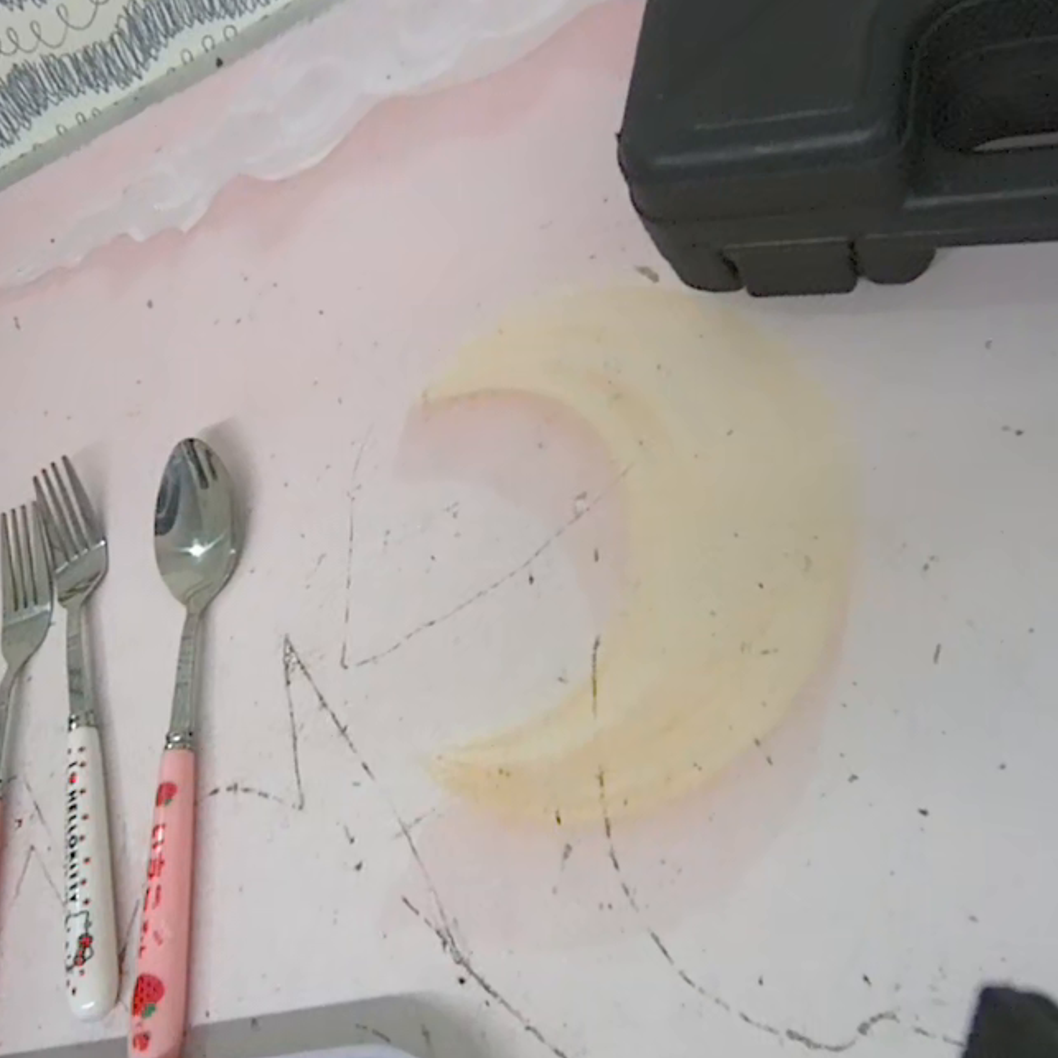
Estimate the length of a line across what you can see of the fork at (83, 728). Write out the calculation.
Real span: about 19.1 cm
Endpoints: (67, 458), (101, 1018)
Span in the image = sqrt((101 - 67)^2 + (1018 - 458)^2) = 561 px
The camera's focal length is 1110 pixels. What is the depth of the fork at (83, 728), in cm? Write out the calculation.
Depth = focal length * real span / span in the image = 1110 * 19.1 / 561 = 37.8 cm
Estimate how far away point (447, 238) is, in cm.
38.9
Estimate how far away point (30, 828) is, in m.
0.365
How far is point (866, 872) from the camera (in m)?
0.245
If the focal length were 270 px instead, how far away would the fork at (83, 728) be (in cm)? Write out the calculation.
Depth = focal length * real span / span in the image = 270 * 19.1 / 561 = 9.2 cm
